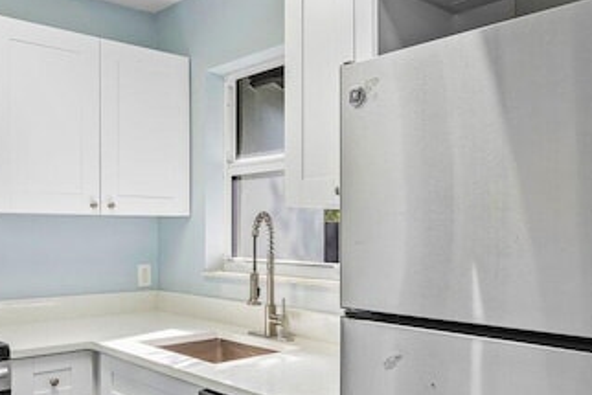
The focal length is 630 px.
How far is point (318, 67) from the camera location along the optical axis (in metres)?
1.92

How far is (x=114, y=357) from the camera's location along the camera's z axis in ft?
7.17

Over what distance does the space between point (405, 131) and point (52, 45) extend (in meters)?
1.94

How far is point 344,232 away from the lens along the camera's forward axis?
1213 millimetres

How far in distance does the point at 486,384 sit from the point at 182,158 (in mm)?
2231

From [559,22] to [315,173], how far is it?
41.7 inches

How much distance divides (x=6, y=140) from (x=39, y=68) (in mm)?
325

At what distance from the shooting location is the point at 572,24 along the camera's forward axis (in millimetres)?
899

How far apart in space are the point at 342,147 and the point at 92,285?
2100 millimetres

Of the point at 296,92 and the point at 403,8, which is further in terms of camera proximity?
the point at 296,92

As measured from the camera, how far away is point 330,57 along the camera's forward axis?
1.89 metres

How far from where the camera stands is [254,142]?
291 cm

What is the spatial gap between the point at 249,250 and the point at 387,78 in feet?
6.11

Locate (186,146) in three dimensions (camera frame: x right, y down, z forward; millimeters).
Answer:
(-518, -240, 2994)

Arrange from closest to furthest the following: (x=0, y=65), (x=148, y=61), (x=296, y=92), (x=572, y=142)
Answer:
(x=572, y=142) < (x=296, y=92) < (x=0, y=65) < (x=148, y=61)

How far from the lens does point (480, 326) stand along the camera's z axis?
100 centimetres

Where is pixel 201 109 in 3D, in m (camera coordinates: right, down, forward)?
(-0.44, -0.41, 2.96)

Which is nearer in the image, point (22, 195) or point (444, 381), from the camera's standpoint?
point (444, 381)

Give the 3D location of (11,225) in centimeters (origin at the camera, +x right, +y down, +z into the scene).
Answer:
(-124, 12, 273)

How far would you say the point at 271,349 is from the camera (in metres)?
2.24

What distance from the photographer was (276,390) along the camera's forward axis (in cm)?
158

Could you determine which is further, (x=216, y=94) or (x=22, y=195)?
(x=216, y=94)

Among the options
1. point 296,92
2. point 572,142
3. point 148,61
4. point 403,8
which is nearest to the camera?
point 572,142
